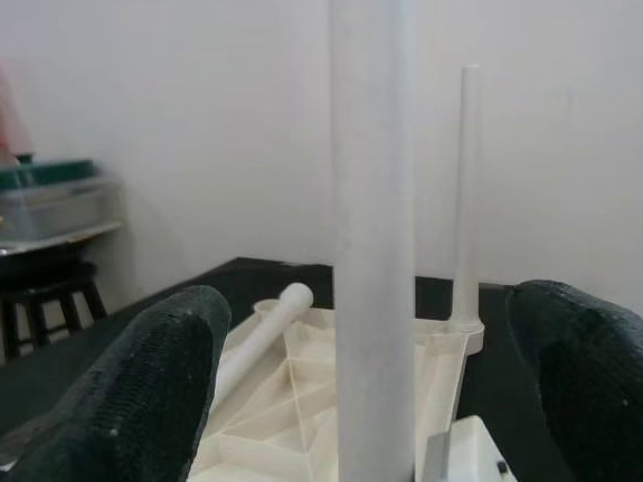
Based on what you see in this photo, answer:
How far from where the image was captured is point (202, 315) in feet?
0.280

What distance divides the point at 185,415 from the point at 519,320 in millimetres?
67

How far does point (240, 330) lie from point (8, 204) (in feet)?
2.163

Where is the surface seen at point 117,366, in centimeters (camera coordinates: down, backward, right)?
(1.9, -6.7, -3.0)

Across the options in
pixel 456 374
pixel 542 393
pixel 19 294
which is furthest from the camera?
pixel 19 294

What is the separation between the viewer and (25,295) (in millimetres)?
985

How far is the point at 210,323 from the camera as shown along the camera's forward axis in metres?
0.088

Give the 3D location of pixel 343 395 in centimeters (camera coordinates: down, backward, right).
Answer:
(3.7, -10.8, 0.5)

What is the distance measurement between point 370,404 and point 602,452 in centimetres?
5.0

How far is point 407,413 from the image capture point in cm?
10.9

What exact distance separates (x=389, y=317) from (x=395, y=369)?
1.5 cm

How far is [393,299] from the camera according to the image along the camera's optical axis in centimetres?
9.8

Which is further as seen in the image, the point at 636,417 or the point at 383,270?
the point at 383,270

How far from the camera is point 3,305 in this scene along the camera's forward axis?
0.982 meters

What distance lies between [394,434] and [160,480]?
0.187ft

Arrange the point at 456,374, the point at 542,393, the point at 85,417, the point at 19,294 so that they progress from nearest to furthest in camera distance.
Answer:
the point at 85,417 < the point at 542,393 < the point at 456,374 < the point at 19,294

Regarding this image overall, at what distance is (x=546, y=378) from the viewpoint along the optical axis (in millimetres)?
81

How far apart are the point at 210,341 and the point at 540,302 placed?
0.065 meters

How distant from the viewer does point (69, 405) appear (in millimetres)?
62

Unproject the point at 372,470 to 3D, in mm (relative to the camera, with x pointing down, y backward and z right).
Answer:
(52, -101, 12)

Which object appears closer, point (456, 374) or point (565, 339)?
point (565, 339)

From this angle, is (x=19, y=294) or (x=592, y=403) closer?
(x=592, y=403)

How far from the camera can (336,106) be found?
110 millimetres
